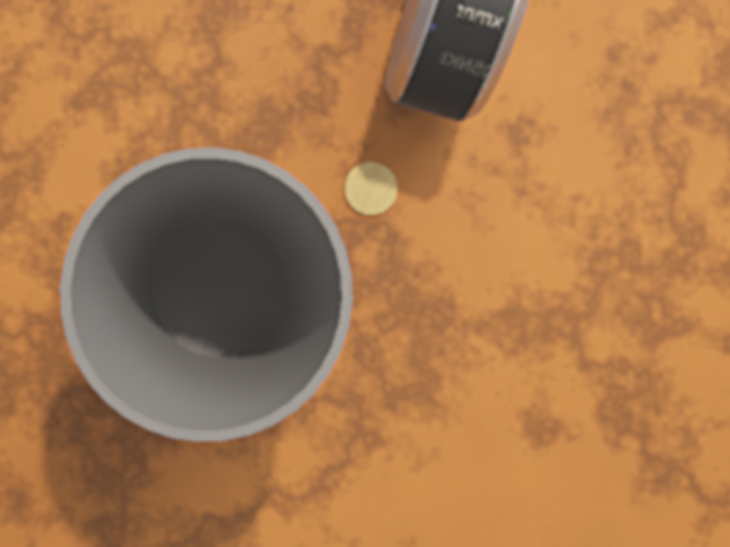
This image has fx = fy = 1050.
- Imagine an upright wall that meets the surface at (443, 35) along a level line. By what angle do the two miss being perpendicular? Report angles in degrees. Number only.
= 34
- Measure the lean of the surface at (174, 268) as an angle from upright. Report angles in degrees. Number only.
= 90
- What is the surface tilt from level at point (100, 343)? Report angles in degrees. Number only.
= 83
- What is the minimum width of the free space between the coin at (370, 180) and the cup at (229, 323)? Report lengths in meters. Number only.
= 0.032
